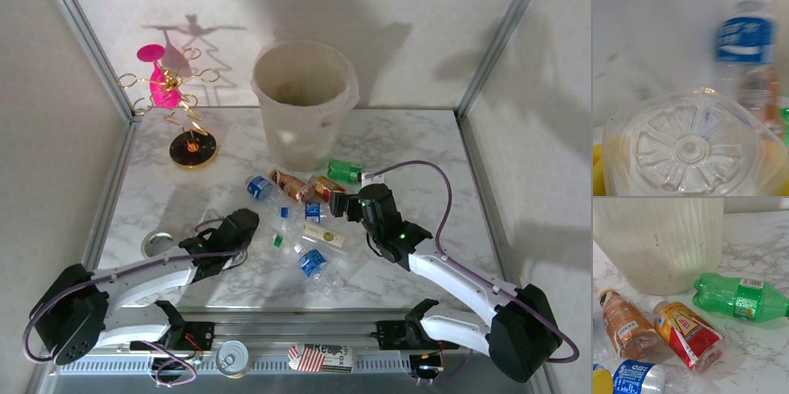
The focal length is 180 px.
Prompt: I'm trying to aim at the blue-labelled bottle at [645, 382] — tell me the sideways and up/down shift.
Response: Left: 61 millimetres and down: 82 millimetres

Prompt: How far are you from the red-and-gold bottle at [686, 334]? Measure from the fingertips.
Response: 133 millimetres

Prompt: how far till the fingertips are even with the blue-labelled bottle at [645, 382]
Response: 76 millimetres

